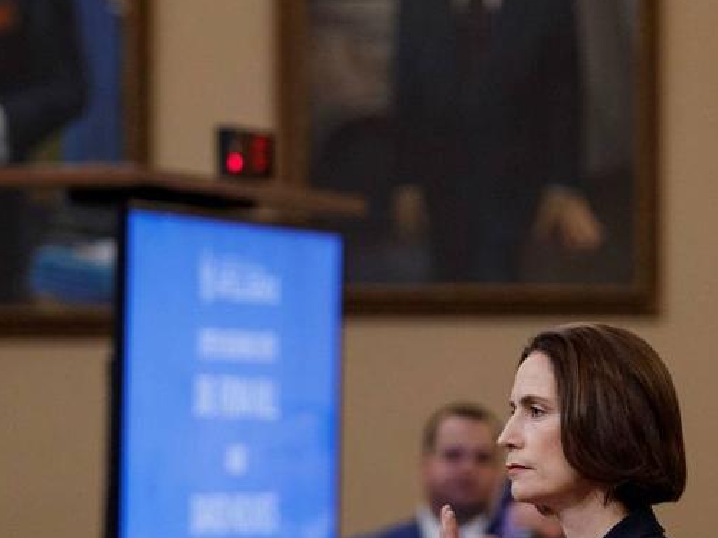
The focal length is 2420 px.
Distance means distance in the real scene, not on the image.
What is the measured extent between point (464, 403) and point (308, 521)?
1.79 metres

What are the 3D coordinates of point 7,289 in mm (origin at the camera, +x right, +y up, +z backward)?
(-1075, -66, -7532)

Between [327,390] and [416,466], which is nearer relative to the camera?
[327,390]

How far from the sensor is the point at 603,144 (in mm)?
7636

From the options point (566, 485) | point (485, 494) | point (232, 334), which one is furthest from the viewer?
point (485, 494)

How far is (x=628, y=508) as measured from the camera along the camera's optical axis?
3237mm

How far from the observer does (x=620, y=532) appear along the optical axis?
3.19 metres

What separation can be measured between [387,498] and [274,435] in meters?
1.98

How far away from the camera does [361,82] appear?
7.63 meters

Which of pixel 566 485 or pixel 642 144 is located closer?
pixel 566 485

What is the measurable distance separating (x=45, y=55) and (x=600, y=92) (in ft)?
5.69

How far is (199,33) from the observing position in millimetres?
7650

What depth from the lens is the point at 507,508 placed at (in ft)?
20.6

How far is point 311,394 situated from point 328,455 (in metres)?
0.16

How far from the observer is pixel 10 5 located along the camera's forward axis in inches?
300

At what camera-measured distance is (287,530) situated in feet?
18.7

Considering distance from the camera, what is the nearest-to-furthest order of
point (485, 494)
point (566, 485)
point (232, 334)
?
point (566, 485) → point (232, 334) → point (485, 494)

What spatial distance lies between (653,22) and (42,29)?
1910mm

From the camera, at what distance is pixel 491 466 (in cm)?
681

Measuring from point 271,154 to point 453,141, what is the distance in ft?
5.99

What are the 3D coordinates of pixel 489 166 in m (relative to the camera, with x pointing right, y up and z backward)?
(0.41, 0.32, -7.63)

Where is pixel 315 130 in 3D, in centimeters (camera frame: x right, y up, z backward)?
(-13, 43, -759)

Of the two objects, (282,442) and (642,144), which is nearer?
(282,442)
